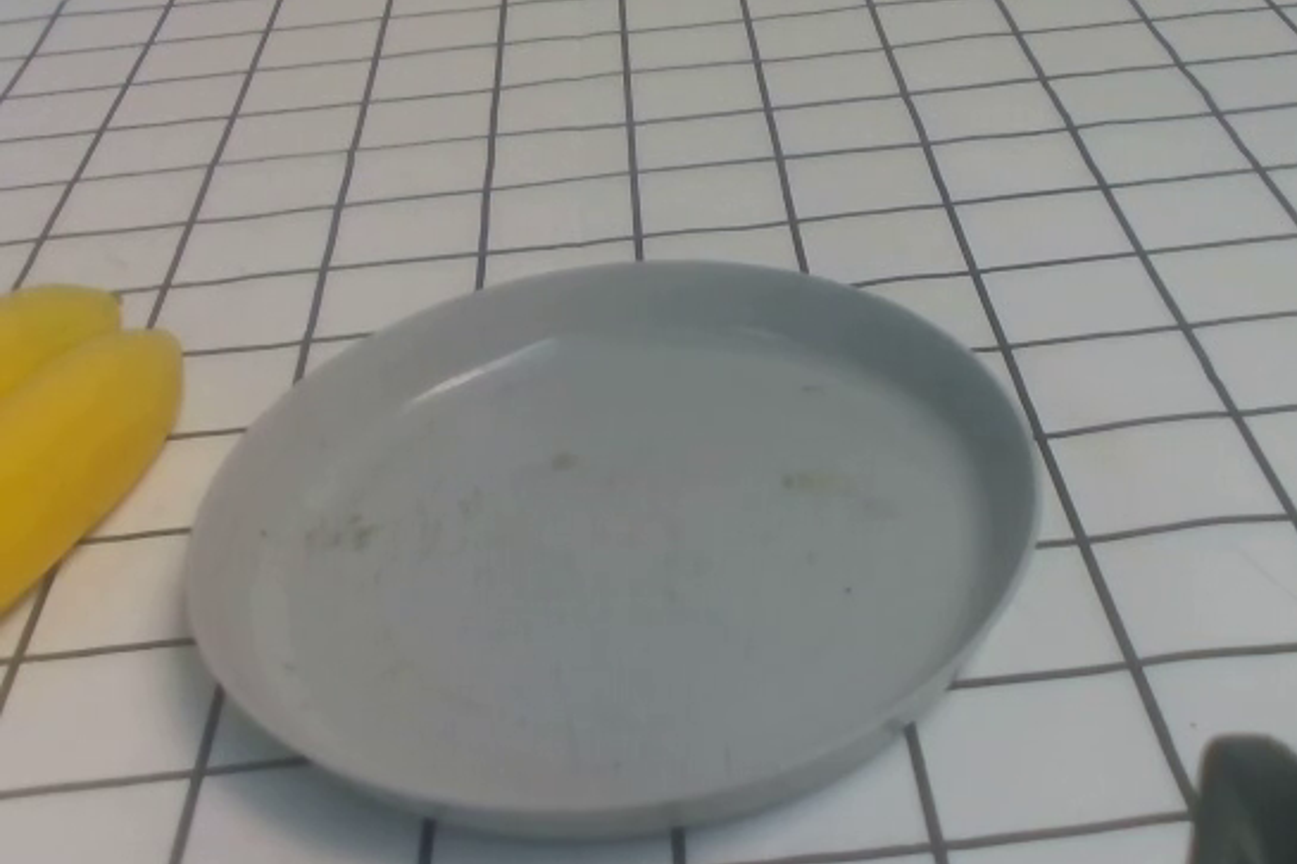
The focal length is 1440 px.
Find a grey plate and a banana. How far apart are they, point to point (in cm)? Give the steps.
Grey plate: at (610, 551), depth ≈ 33.8 cm
Banana: at (86, 424), depth ≈ 34.9 cm
Offset in the image plane ≈ 13.0 cm
Depth offset = 34.9 - 33.8 = 1.1 cm
Straight-line distance = √(offset in the image plane² + depth offset²) = √(13.0² + 1.1²) = 13.0 cm
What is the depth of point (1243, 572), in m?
0.323
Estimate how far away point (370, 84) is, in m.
0.558
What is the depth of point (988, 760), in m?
0.286
